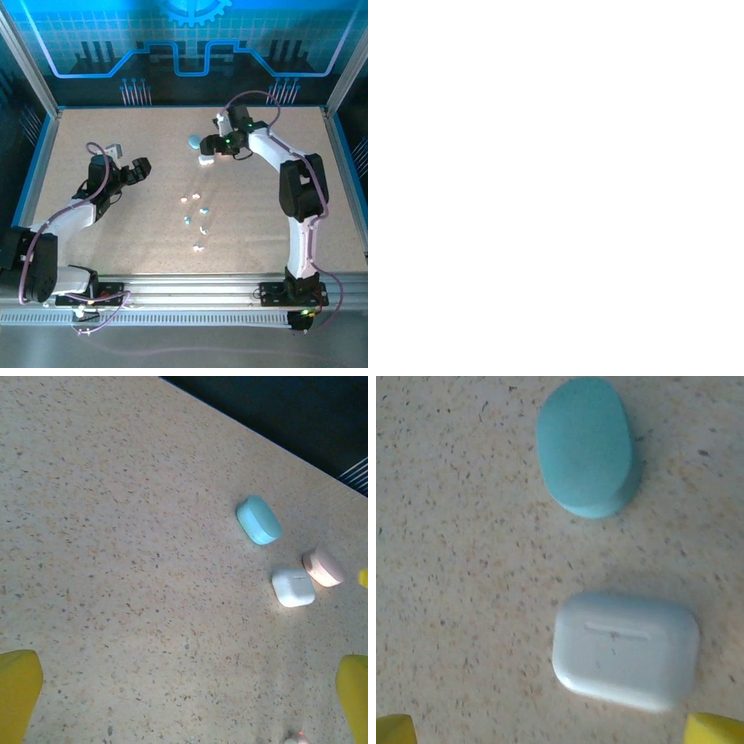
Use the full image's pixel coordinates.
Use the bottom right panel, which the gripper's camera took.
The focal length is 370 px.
How far off is the white case located at (x=625, y=650) from the hand's fingertips in metres?
0.063 metres
Seen from my wrist camera, is the blue case located at (x=584, y=444) above or below my line, and how far in metres?
up: 0.060 metres
Looking at the image, how far left or right of the fingertips is the blue case located at (x=584, y=444) in metres?
right: 0.016 metres
Moving forward 0.2 metres along where it's aimed, does the hand stay short of the blue case located at (x=584, y=444)? Return a boolean.
false
